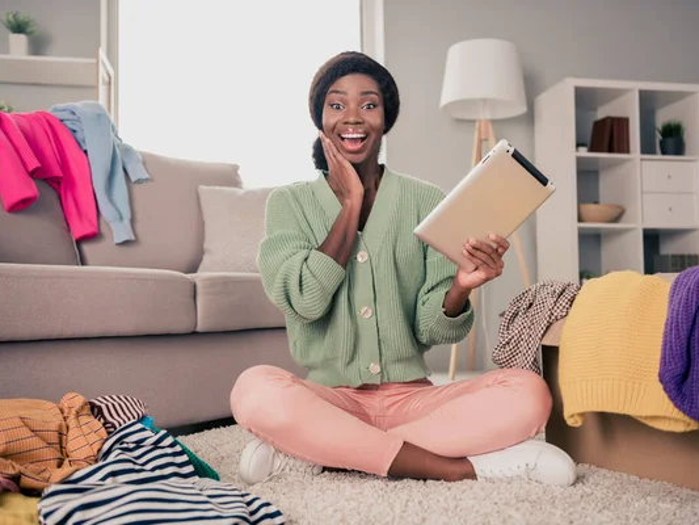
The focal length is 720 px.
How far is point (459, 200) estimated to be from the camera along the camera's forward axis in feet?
4.04

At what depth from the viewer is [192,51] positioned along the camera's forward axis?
378cm

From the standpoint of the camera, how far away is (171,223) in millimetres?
2525

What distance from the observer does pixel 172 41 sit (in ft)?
12.4

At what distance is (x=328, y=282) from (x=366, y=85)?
46 centimetres

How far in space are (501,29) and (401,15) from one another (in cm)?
54

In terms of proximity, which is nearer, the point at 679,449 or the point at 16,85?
the point at 679,449

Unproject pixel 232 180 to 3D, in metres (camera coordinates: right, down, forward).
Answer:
(-0.46, -0.32, 2.81)

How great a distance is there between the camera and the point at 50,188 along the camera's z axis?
2290 mm

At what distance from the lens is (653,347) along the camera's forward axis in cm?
111

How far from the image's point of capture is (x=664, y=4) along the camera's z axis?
397 cm

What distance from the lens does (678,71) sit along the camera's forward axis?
157 inches

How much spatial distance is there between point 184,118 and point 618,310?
3023mm

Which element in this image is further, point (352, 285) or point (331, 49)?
point (331, 49)

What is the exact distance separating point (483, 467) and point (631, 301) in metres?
0.37

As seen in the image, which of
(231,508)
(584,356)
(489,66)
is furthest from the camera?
(489,66)

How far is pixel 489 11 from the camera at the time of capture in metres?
3.81

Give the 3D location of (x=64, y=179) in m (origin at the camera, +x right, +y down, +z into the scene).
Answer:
(-0.91, -0.27, 2.31)

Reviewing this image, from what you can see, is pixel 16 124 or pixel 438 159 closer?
pixel 16 124

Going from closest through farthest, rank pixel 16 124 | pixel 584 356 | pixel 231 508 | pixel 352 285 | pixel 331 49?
pixel 231 508, pixel 584 356, pixel 352 285, pixel 16 124, pixel 331 49

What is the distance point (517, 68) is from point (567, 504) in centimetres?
267

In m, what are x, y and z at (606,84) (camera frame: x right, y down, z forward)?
(1.22, -0.85, 3.39)

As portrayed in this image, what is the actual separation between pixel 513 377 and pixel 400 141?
261 centimetres
